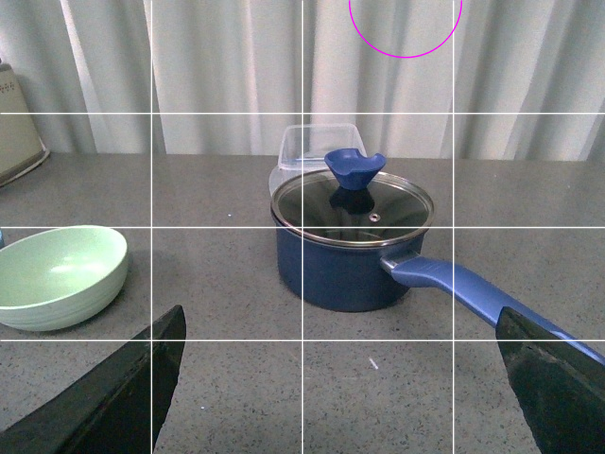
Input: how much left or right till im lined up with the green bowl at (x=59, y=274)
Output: That's 274 mm to the left.
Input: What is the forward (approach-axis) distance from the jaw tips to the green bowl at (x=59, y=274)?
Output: 251 mm along the approach axis.
